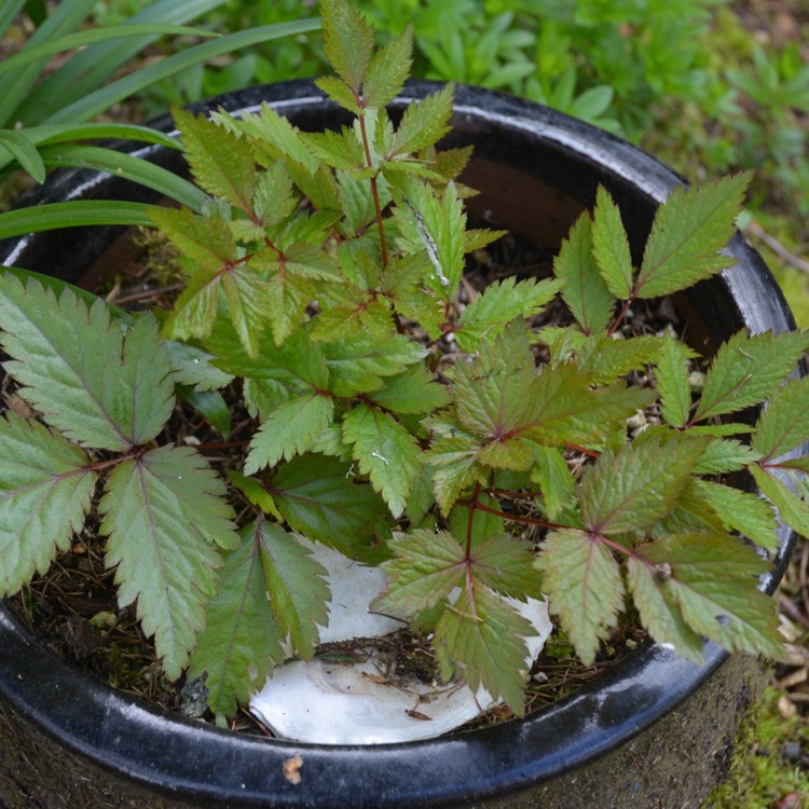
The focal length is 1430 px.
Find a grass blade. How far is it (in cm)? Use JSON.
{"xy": [174, 67], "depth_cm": 66.2}
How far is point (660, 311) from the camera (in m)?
0.675
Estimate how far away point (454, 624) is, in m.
0.498
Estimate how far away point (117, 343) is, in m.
0.523
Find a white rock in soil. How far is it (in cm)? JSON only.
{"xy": [367, 681], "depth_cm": 56.1}
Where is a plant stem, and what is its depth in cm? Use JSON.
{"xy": [374, 192], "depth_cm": 54.7}
